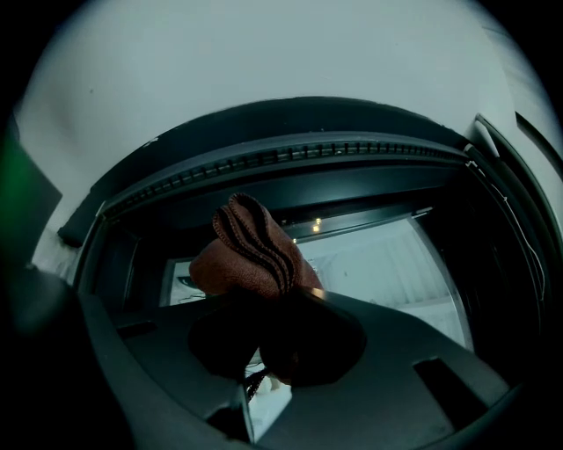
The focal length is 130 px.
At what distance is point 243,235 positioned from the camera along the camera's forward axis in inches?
3.98

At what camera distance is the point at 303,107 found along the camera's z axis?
0.114 m

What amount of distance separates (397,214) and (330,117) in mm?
281

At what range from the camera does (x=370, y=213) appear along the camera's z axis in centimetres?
23.3

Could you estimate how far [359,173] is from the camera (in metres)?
0.149

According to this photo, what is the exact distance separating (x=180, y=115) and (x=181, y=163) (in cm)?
5.4

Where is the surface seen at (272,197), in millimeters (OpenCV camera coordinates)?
(-14, -31, 165)

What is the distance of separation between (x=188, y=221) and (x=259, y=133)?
0.522 feet

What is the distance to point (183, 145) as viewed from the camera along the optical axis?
0.119m

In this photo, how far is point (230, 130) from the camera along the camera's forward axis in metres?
0.121

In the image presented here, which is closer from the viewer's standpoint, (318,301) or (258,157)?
(318,301)

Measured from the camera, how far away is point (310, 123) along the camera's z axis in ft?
0.412

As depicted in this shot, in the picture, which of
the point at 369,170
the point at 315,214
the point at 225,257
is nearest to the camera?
the point at 225,257

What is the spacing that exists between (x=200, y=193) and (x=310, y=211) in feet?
0.507

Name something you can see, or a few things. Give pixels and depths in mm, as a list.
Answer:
- bunched reddish-brown cloth (251, 251): 96 mm

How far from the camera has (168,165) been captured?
12.8cm

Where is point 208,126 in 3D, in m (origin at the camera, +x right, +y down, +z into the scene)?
(-0.081, -0.103, 0.113)

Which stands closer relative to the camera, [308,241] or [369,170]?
[369,170]
